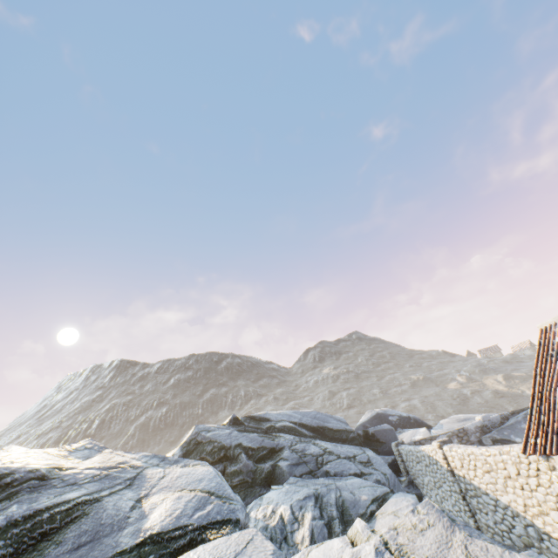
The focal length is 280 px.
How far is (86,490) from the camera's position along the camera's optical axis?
8.32 meters

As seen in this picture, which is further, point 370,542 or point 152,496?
point 152,496

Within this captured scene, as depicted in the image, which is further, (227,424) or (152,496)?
(227,424)

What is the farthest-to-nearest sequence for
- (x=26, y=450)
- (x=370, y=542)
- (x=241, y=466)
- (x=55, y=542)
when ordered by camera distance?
(x=241, y=466), (x=26, y=450), (x=55, y=542), (x=370, y=542)

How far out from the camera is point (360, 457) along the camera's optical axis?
15625 mm

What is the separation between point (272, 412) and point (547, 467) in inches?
641

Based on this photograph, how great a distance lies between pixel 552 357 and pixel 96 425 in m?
94.7

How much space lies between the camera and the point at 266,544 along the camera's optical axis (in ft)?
18.9

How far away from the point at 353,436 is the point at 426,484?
5.09 metres

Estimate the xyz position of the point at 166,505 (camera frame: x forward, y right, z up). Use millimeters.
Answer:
(8000, -3237, -6488)

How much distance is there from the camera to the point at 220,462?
51.3ft

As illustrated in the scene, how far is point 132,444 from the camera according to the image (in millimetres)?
68125

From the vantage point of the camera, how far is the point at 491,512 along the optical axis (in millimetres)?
10164

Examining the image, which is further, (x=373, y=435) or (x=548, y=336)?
(x=373, y=435)

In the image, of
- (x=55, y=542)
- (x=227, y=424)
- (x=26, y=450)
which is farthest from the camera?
(x=227, y=424)

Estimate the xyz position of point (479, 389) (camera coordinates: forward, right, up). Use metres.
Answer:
(57.19, 41.19, -22.61)

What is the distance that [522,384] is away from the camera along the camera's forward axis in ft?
184

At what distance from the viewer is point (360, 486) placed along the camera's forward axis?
10.9 m

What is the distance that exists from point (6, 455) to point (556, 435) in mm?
16937

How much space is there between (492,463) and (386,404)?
187 ft

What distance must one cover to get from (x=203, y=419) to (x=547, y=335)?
3235 inches

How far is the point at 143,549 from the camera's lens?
20.2 feet

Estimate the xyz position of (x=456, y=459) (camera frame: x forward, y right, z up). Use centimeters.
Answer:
(1153, 733, -744)
